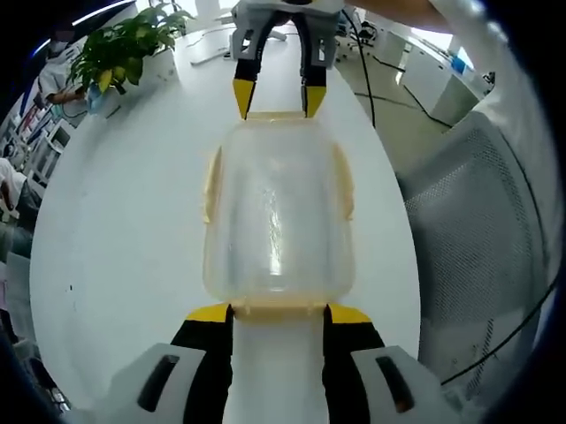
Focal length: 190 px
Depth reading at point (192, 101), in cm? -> 31.4 centimetres
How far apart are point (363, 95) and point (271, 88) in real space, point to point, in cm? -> 193.1 centimetres
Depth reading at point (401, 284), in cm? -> 18.1 centimetres
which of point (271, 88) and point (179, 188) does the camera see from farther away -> Point (271, 88)
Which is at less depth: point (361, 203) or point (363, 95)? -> Point (361, 203)
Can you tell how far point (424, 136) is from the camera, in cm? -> 141.8 centimetres
